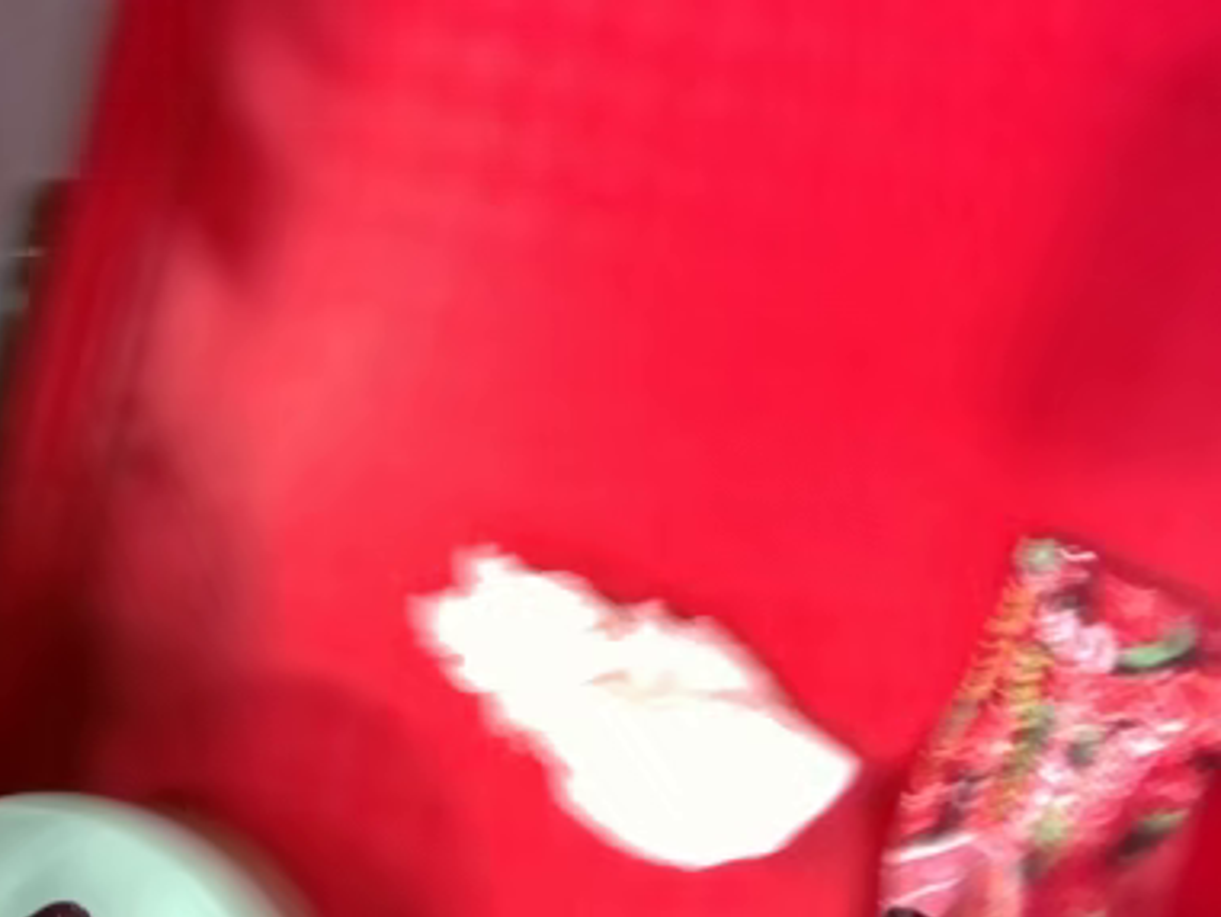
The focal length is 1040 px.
If the image is given a quarter turn counterclockwise, would the white tissue end up below or above the red snack wrapper? Return JSON. -> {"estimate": "below"}
Suppose the white tissue stays put and the red snack wrapper gets nudged away from it. Seen from the camera, does the red snack wrapper slide left or right? Return JSON. -> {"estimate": "right"}
